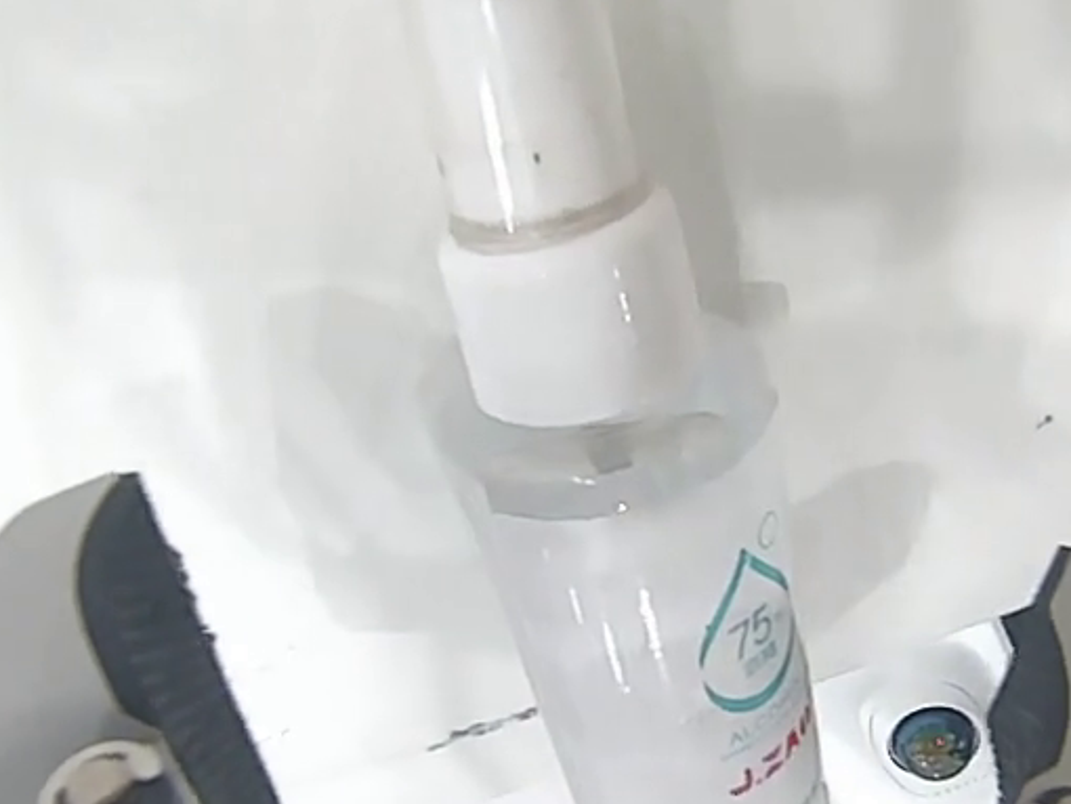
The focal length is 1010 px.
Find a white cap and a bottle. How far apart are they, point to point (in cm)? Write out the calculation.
White cap: pixel (561, 261), depth ≈ 9.8 cm
Bottle: pixel (599, 414), depth ≈ 10.5 cm
Difference in the image plane ≈ 1.5 cm
Depth difference = 10.5 - 9.8 = 0.7 cm
Distance = sqrt(difference in the image plane^2 + depth difference^2) = sqrt(1.5^2 + 0.7^2) = 1.7 cm
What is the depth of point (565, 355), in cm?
10.2
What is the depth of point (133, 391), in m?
0.140
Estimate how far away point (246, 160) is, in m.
0.121
